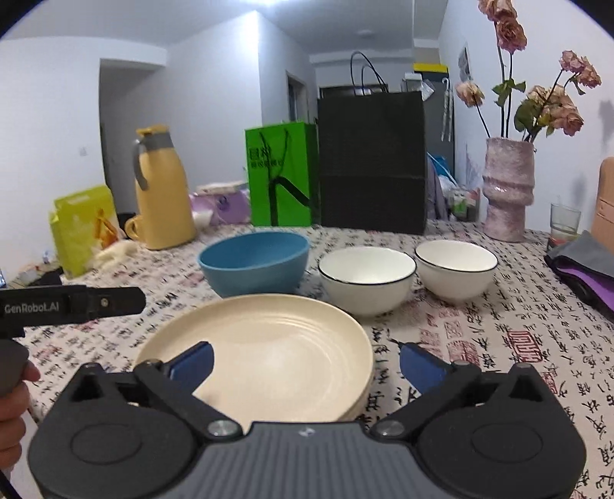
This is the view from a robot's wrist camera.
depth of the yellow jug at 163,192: 62 cm
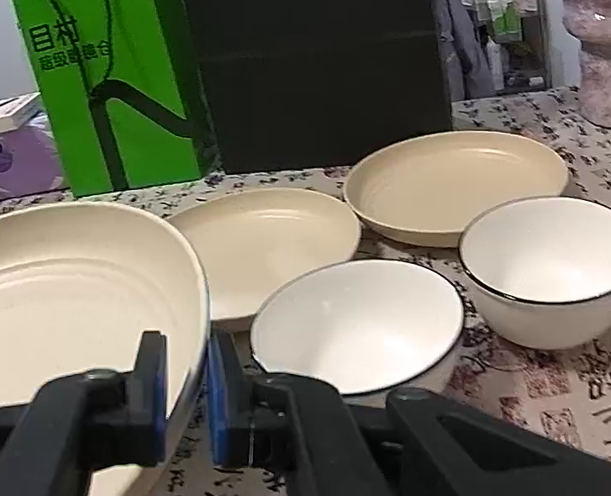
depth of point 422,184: 59 cm
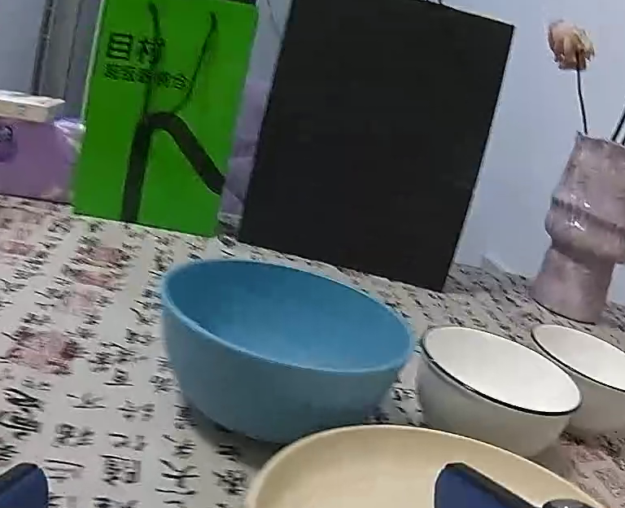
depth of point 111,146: 67 cm
